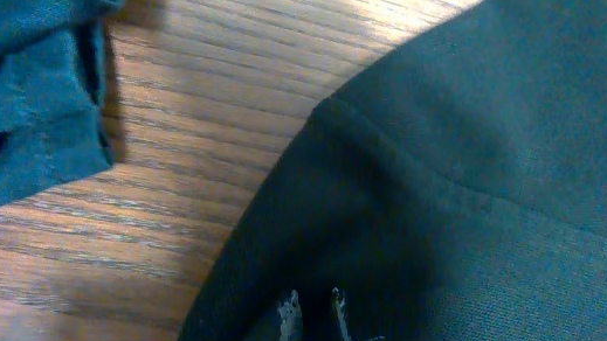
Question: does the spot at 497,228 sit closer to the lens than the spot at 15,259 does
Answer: no

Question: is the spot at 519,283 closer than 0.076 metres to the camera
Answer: no

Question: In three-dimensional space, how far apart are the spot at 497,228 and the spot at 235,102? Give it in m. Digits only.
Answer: 0.094

